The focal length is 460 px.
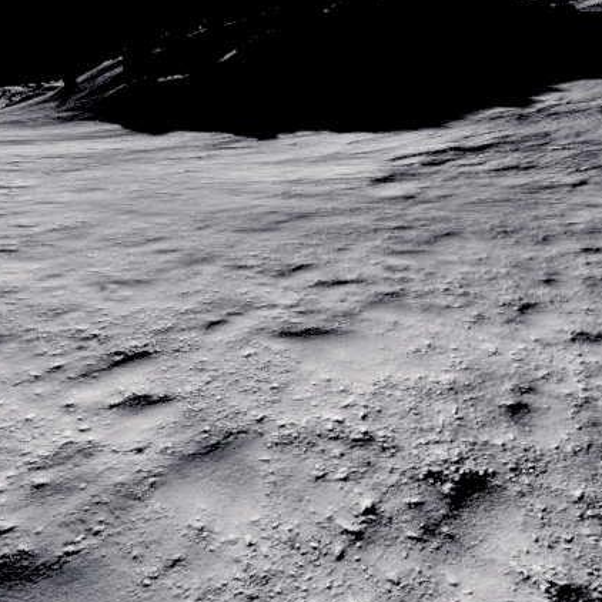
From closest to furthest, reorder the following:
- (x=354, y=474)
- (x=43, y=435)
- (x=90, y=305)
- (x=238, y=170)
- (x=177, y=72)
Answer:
1. (x=354, y=474)
2. (x=43, y=435)
3. (x=90, y=305)
4. (x=238, y=170)
5. (x=177, y=72)

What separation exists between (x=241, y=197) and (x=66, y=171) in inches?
483

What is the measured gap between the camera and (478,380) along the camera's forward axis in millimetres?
5458

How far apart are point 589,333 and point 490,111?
29013 millimetres

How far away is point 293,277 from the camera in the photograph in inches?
342

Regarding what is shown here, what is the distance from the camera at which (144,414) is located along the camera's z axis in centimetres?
487

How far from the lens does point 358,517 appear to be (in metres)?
3.77

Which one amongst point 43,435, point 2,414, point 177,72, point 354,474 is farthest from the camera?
point 177,72

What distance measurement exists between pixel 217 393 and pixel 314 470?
155 centimetres

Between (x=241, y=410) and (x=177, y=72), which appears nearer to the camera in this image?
(x=241, y=410)

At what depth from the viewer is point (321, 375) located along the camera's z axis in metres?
5.55

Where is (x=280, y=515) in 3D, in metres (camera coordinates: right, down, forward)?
(-0.16, 1.66, 3.77)

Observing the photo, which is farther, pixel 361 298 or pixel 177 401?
pixel 361 298

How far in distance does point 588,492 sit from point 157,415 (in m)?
4.01

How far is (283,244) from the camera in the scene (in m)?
10.6

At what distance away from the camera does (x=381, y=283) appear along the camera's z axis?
8.33m

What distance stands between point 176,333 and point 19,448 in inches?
99.1

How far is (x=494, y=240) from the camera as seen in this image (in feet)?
34.0

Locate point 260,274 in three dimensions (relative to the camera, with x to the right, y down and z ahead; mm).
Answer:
(-792, -551, 8877)

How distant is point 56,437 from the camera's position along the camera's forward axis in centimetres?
455

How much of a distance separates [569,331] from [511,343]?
1.00 metres

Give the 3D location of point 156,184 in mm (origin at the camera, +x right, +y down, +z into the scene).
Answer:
(-5926, -4817, 18316)

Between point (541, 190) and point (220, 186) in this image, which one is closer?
point (541, 190)
